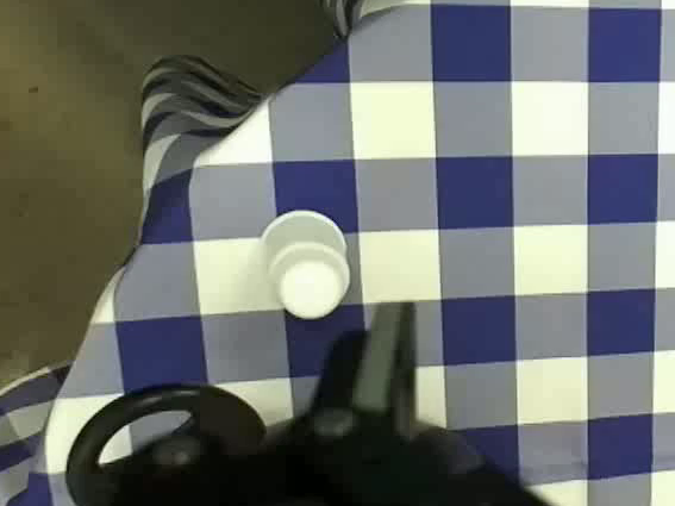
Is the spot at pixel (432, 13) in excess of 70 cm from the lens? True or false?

false

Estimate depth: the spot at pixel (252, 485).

11.4 cm or so.

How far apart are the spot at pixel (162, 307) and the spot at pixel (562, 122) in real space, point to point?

Roughly 24.1 cm.

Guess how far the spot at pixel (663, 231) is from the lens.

Somewhere near 49.6 cm.

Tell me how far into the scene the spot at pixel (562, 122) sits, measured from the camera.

The spot at pixel (562, 122) sits about 47.7 cm away.

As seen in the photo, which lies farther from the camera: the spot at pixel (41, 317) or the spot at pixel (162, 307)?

The spot at pixel (41, 317) is deeper.

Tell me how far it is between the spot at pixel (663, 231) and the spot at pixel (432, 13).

Close to 18.6 cm.

